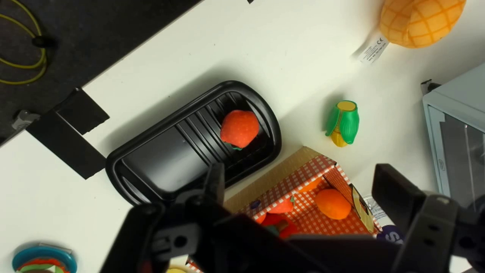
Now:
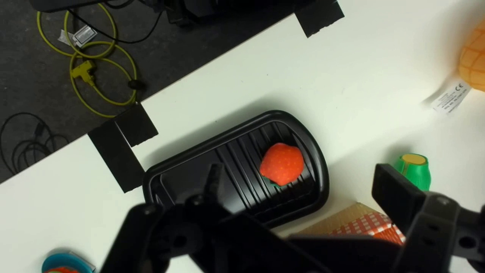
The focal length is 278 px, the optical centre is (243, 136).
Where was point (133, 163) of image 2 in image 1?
[88, 150]
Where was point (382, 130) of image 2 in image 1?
[320, 84]
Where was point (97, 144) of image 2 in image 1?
[41, 139]
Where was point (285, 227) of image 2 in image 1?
[247, 177]
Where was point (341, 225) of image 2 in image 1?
[294, 170]
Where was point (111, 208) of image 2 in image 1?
[75, 195]
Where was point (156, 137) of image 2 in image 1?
[108, 121]
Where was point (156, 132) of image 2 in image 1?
[107, 116]
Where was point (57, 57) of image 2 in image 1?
out of view
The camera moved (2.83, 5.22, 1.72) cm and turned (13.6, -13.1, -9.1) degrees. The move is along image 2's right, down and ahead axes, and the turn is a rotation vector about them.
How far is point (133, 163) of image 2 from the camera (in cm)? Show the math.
Match in image 1: (88, 150)
Lens distortion: small
Without the rotation = (88, 150) rotated by (-13.6, 13.1, 9.1) degrees = (155, 195)
Disparity in y = 195 − 163 = 32 px
Pixels from centre = 195 − 136 = 59 px
Depth = (focal length × move down − pixels from centre × move ahead) ÷ disparity = (278 × 5.22 − 59 × 1.72) ÷ 32 = (1451.16 − 101.48) ÷ 32 = 1349.68 ÷ 32 = 42.2 cm
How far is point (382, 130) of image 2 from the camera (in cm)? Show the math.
Match in image 1: (320, 84)
Lens distortion: small
Without the rotation = (320, 84) rotated by (-13.6, 13.1, 9.1) degrees = (396, 168)
Disparity in y = 168 − 130 = 38 px
Pixels from centre = 168 − 136 = 32 px
Depth = (focal length × move down − pixels from centre × move ahead) ÷ disparity = (278 × 5.22 − 32 × 1.72) ÷ 38 = (1451.16 − 55.04) ÷ 38 = 1396.12 ÷ 38 = 36.7 cm
